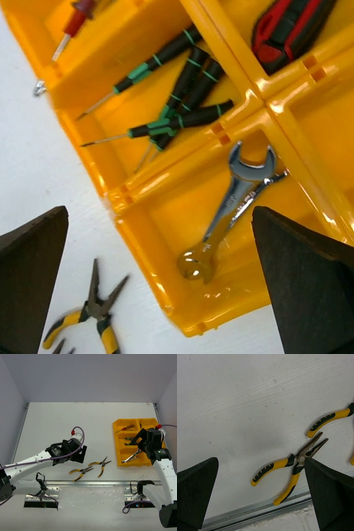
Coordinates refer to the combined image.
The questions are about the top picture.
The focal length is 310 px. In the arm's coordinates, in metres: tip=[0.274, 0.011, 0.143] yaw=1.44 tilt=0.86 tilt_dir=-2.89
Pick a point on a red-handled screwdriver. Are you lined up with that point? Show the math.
Red-handled screwdriver: at (82, 8)
Where the gripper would land if lowered vertically: (225, 183)
Gap right in the image ≈ -0.130 m
Gap up in the image ≈ 0.167 m
Image right, in the arm's axes = (cos(yaw), sin(yaw)) = (cos(1.44), sin(1.44)) = (0.130, 0.991)
Image up, in the arm's axes = (-sin(yaw), cos(yaw)) = (-0.991, 0.130)
Move = gap right × image right + gap up × image up = -0.130 × (0.130, 0.991) + 0.167 × (-0.991, 0.130) = (-0.182, -0.107) m
Goal = tip + move = (0.274, 0.011) + (-0.182, -0.107) = (0.092, -0.096) m
Distance to move = √((-0.182)² + (-0.107)²) = 0.211 m
Lined up (within 0.02 m)? 0.211 ≥ 0.02, so no
